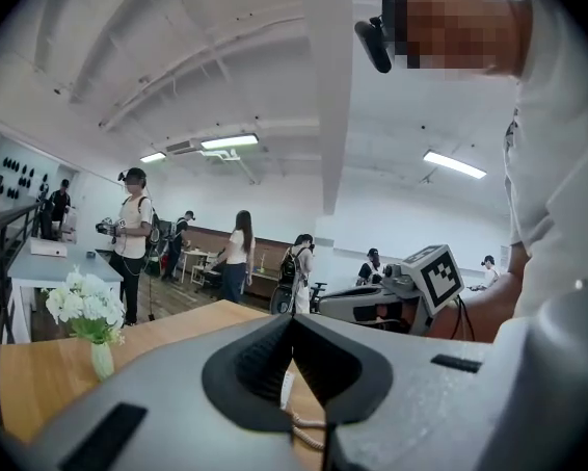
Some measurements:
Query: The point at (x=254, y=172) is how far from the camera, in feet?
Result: roughly 12.8 feet
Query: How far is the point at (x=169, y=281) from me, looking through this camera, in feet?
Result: roughly 9.7 feet
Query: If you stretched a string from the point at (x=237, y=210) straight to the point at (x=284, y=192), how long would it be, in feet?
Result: roughly 4.2 feet
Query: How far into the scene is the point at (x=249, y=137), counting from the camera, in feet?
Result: roughly 7.3 feet
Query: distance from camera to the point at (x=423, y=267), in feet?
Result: roughly 0.5 feet
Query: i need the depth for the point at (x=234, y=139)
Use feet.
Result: roughly 7.6 feet
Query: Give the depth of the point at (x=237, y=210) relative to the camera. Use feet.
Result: roughly 12.6 feet
